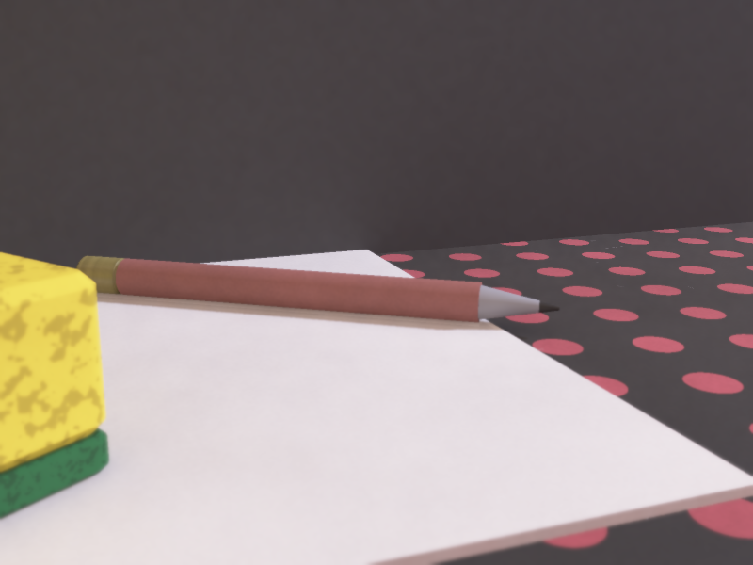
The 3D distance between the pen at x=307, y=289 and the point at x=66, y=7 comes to 10.7 cm.
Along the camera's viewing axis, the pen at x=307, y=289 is 19.5 cm out.
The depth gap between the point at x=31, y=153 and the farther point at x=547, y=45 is 6.5 cm.
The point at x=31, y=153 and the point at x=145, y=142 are 3.2 cm apart.
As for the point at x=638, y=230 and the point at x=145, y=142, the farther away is the point at x=638, y=230.
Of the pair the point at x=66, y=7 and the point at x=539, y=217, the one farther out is the point at x=539, y=217.
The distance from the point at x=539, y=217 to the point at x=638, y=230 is 5.2 cm.
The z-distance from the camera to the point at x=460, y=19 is 27.0 cm.
